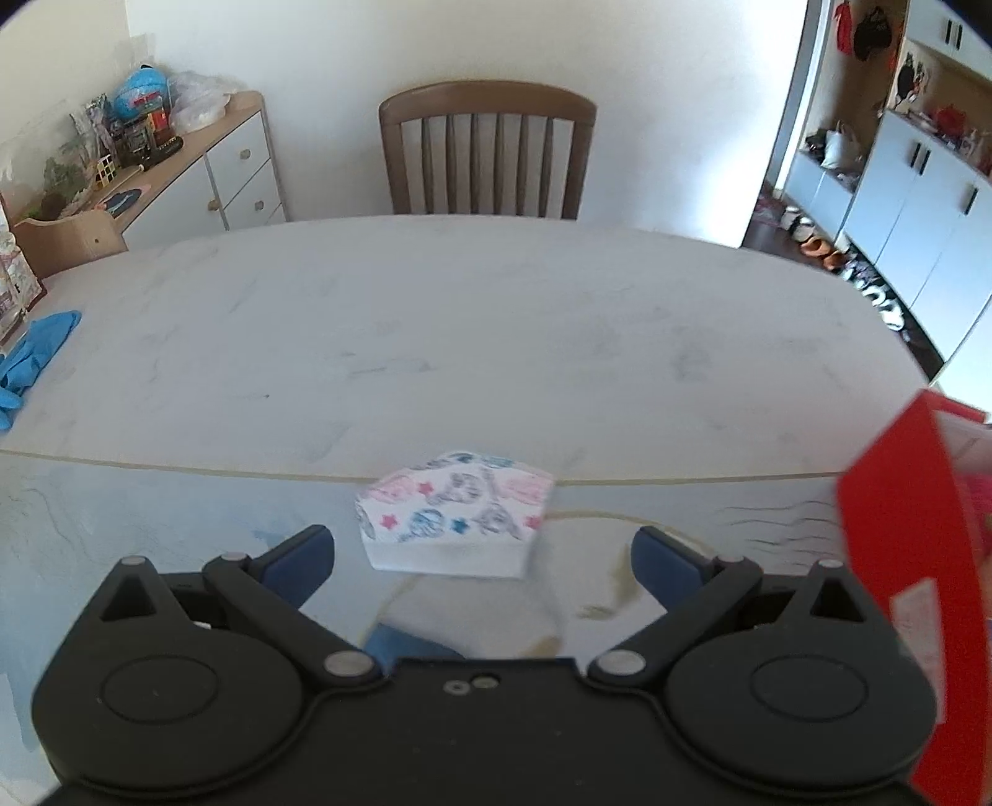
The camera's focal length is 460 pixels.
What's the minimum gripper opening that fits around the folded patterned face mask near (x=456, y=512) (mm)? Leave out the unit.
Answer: 94
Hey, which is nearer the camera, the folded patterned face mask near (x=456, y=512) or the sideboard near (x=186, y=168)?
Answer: folded patterned face mask
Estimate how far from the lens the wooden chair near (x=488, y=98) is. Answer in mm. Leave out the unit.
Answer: 722
